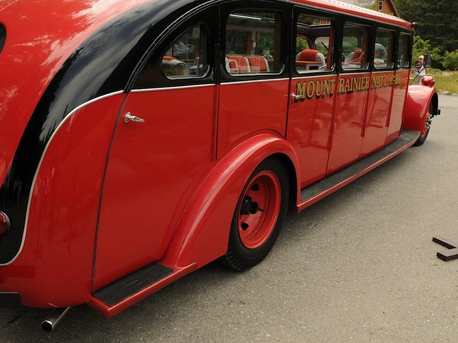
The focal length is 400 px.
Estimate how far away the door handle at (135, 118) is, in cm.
212.7
